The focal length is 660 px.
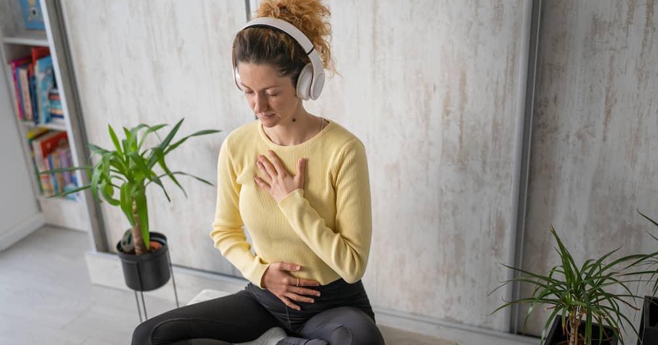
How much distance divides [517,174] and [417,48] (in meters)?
0.48

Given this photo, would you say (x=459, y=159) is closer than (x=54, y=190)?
Yes

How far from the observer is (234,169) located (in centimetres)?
179

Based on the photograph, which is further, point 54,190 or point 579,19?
point 54,190

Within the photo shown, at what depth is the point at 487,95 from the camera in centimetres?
193

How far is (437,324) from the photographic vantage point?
7.56 feet

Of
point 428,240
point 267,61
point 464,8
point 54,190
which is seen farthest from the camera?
point 54,190

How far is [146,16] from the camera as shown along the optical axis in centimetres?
232

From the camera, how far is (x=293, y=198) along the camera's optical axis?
1.65m

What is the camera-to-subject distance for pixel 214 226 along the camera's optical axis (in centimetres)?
193

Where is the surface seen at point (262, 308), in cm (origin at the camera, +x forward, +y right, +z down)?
(184, -18, 37)

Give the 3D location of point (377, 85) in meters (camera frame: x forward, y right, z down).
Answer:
(2.06, 0.15, -0.27)

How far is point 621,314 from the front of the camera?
1.50 m

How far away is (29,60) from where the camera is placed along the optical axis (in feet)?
10.0

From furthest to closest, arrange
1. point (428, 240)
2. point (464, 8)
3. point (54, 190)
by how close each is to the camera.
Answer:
point (54, 190) > point (428, 240) > point (464, 8)

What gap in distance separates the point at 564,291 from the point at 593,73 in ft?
2.08

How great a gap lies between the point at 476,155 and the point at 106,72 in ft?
4.58

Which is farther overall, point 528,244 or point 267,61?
point 528,244

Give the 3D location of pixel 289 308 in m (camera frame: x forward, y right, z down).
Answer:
(1.79, -0.11, 0.37)

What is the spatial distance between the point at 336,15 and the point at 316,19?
432 millimetres

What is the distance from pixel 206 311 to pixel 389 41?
3.09 feet

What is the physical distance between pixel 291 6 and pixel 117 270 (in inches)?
65.1

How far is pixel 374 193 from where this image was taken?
2.22m
